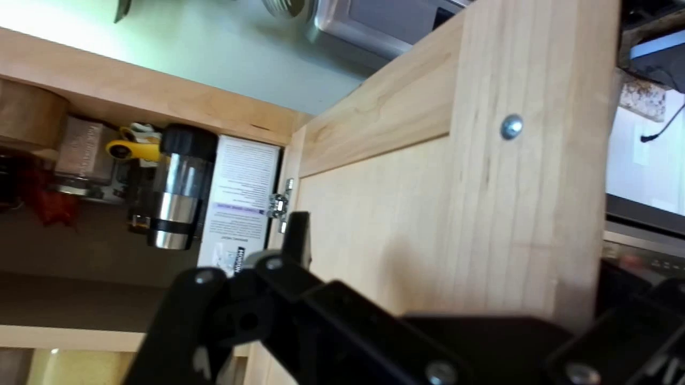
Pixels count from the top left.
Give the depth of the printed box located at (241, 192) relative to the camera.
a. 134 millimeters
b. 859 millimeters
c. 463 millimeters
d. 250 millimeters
c
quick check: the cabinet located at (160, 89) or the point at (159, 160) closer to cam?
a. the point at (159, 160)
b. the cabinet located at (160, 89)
b
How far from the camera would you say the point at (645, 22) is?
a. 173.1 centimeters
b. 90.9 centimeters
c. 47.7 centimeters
b
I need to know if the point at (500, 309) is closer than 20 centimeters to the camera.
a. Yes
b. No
a
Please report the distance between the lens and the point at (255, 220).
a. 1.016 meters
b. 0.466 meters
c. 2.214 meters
b
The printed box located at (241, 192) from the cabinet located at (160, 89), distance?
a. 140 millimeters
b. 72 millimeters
a
